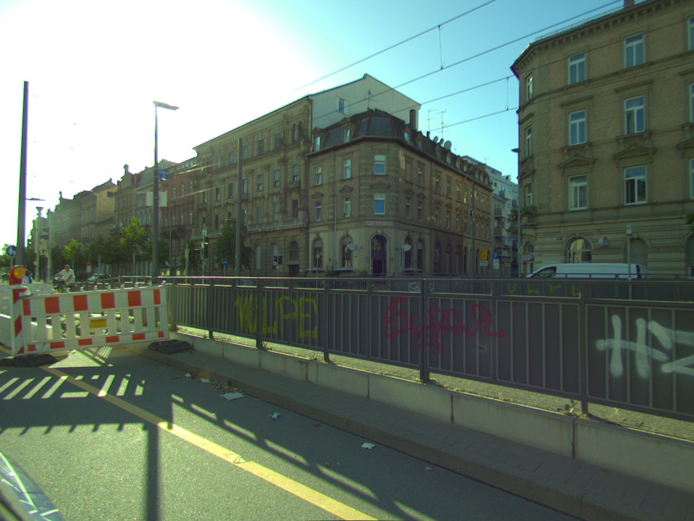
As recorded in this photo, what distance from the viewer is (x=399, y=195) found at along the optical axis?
3916 centimetres

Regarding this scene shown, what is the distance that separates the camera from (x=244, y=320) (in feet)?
20.8

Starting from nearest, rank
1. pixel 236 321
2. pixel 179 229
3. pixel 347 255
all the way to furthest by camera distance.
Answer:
pixel 236 321 → pixel 347 255 → pixel 179 229

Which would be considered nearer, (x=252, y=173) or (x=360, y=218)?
(x=360, y=218)

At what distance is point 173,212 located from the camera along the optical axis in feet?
220

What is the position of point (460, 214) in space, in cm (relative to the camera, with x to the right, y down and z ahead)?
(1339, -527, 5080)

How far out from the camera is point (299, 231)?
144 feet

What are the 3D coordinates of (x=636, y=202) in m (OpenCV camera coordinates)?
(18.62, -3.64, 27.33)

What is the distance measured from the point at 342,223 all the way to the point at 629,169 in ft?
74.7

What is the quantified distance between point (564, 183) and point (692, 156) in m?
6.26

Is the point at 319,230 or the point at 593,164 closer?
the point at 593,164

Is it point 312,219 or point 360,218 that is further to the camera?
point 312,219

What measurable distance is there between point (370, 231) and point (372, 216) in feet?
4.20

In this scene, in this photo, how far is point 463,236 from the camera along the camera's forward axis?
51043 mm

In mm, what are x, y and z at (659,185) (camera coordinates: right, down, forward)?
(16617, -3891, 22622)

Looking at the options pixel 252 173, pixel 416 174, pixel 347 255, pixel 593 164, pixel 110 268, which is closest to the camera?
pixel 593 164

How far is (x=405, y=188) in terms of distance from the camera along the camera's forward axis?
4005 centimetres

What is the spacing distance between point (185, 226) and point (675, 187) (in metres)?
58.6

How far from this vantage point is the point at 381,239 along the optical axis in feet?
130

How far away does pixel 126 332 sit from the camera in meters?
9.24

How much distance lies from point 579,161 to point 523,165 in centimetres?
403

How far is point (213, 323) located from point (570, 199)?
25209 millimetres

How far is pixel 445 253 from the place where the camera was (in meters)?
47.2
